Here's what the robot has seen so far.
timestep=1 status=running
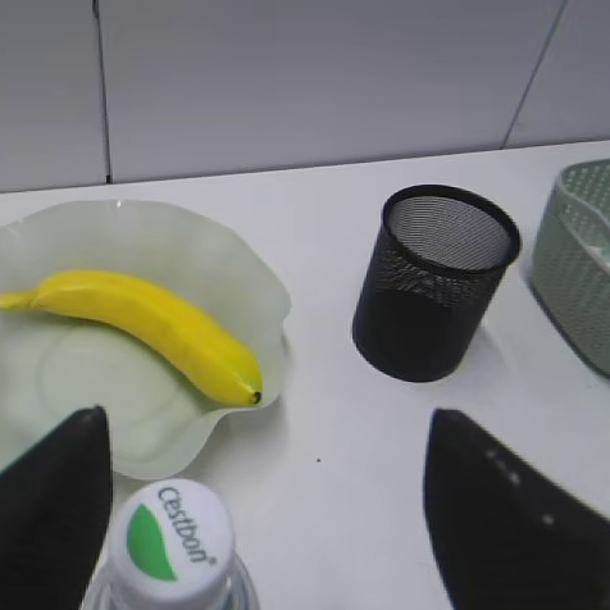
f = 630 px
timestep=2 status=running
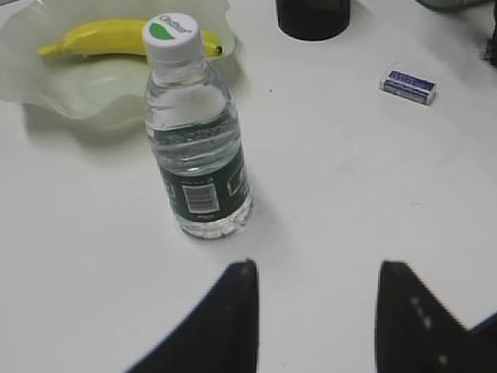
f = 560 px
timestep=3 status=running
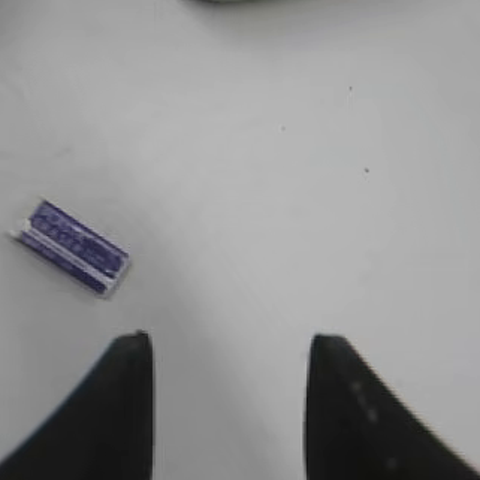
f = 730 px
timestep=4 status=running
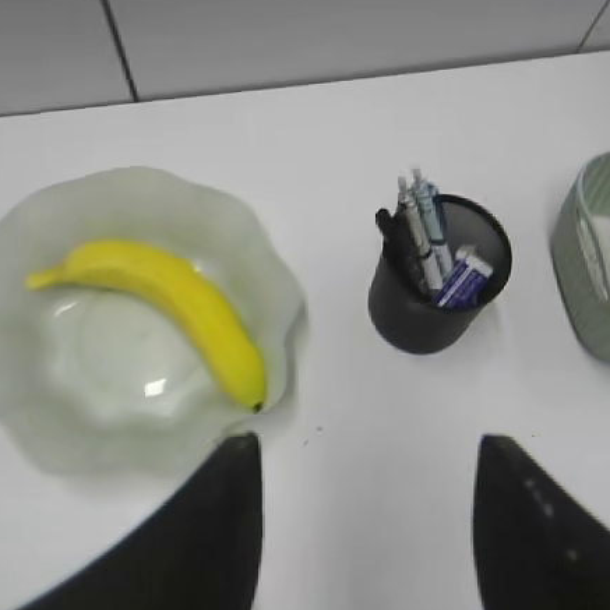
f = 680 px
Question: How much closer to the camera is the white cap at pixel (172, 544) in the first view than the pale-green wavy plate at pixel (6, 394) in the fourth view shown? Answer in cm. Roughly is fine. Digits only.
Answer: 29

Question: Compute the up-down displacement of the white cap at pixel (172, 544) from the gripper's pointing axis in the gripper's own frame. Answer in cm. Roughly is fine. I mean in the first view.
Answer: down 4

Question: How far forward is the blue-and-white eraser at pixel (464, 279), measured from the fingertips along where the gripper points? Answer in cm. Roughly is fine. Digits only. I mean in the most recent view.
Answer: 32

